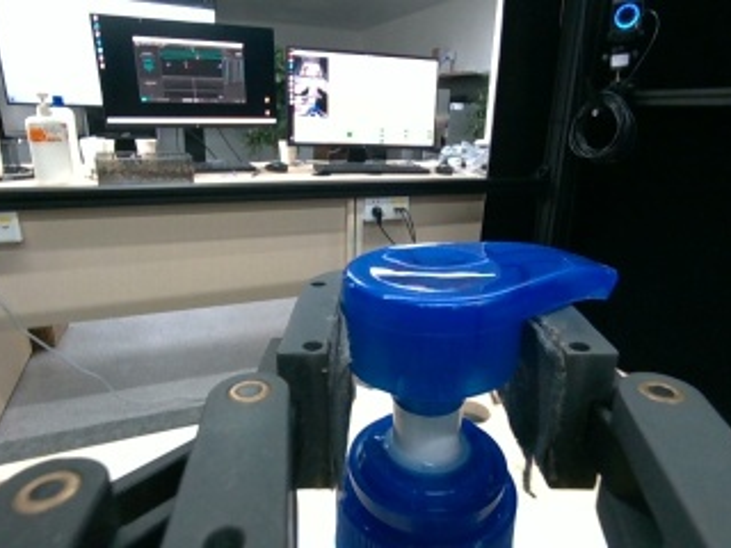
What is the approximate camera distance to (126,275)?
4.970 ft

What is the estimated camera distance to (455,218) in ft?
6.07

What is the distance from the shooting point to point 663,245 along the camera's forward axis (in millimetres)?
1225

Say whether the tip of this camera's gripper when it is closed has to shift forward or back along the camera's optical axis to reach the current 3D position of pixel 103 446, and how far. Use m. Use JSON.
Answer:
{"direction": "forward", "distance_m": 0.380}

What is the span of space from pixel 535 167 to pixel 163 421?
4.554 feet

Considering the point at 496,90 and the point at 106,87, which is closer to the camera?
the point at 496,90

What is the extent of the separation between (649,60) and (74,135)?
61.40 inches

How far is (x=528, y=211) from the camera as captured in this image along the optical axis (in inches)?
58.40

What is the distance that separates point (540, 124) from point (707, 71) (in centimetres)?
41.1

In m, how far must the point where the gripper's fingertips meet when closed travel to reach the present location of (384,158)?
1.98

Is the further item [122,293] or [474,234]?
[474,234]

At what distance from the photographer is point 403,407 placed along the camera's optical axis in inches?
3.61

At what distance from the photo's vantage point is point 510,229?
149.2cm

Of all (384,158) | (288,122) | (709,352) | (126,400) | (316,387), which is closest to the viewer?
(316,387)

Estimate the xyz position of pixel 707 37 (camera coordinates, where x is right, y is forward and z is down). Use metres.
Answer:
(0.769, 1.077, -0.532)

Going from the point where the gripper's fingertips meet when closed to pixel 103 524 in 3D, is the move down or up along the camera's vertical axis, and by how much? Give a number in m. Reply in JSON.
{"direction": "down", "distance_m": 0.022}

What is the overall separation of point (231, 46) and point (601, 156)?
1.31m

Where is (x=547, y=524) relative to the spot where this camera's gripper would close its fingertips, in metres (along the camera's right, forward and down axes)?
(0.146, 0.318, 0.215)

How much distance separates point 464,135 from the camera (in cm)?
523.5

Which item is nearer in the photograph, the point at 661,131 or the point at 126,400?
the point at 661,131

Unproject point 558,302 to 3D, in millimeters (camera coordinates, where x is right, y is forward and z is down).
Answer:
(36, 91, 5)

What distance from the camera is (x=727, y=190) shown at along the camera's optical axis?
1.08 metres

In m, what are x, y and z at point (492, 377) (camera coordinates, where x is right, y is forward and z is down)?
(0.023, 0.087, 0.018)

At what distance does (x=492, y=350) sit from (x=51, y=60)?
445.4cm

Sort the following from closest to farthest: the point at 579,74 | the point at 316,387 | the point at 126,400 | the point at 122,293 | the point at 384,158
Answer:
the point at 316,387, the point at 579,74, the point at 122,293, the point at 126,400, the point at 384,158

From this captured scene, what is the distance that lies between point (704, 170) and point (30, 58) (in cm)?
420.6

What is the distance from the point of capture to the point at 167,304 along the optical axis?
158.9cm
